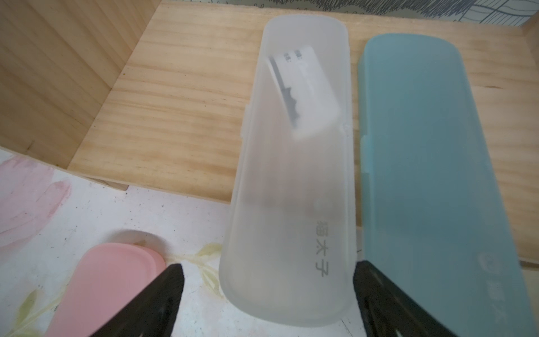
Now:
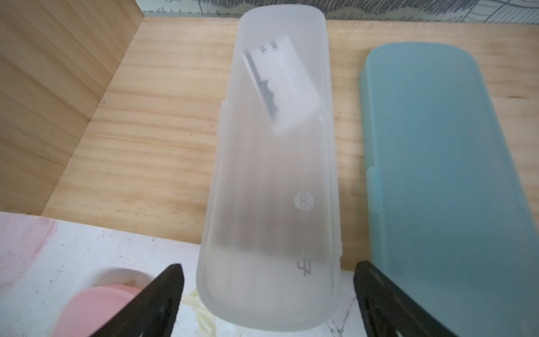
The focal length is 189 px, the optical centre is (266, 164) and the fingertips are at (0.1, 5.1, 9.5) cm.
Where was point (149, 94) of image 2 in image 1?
[166, 69]
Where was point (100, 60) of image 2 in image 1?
[122, 35]
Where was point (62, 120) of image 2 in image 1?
[88, 85]
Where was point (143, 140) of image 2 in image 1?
[160, 108]
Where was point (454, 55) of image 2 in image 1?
[441, 46]
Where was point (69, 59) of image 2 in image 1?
[97, 30]
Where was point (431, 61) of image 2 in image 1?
[421, 50]
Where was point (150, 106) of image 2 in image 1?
[167, 79]
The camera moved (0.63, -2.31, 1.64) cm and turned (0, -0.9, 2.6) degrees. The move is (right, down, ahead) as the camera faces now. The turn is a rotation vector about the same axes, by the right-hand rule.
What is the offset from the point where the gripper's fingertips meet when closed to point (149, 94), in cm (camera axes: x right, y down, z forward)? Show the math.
Same point in image 1: (166, 69)
Lens distortion: small, but non-square pixels can throw off triangulation
Depth by eye ≈ 16.5 cm
Right of the camera ≈ -10.3 cm
Down from the camera ≈ -5.7 cm
From the fingertips = (right, down, depth) - fingertips = (-10.3, -5.7, 16.5) - (0.1, 5.1, 9.5) = (-10.4, -10.8, 7.0) cm
Between the fingers? no
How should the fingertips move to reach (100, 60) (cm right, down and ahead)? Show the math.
Same point in image 1: (122, 35)
Lens distortion: small
Corrected for the turn = (122, 35) rotated by (0, 0.9, -2.6) degrees = (121, 43)
Disparity in x = 121 - 100 = 21 px
Pixels from centre = 121 - 266 = -145 px
Depth = (focal length × move right - pixels from centre × move ahead) / disparity = (189 × 0.63 - (-145) × 1.64) / 21 = (119.07 - (-237.8)) / 21 = 356.87 / 21 = 17.0 cm
Right of the camera ≈ -15.0 cm
Down from the camera ≈ -8.7 cm
From the fingertips = (right, down, depth) - fingertips = (-15.0, -8.7, 17.0) - (0.1, 5.1, 9.5) = (-15.1, -13.8, 7.5) cm
Between the fingers? no
